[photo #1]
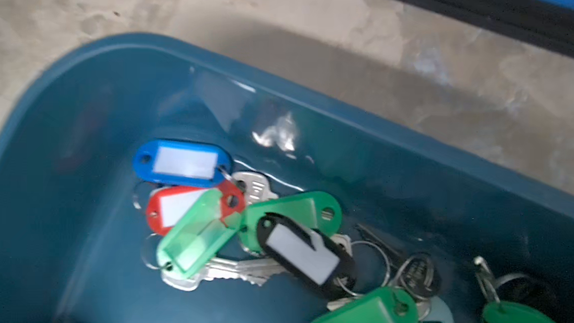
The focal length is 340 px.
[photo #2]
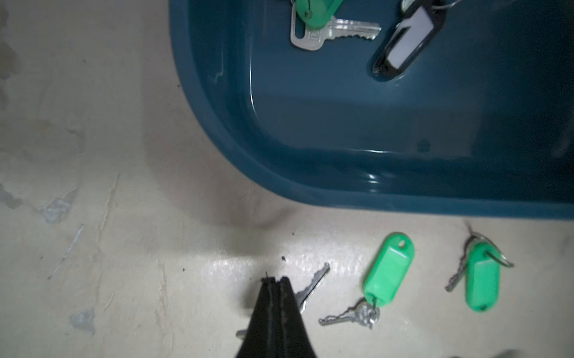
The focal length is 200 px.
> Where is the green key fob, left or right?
right
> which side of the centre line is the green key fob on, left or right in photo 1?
left
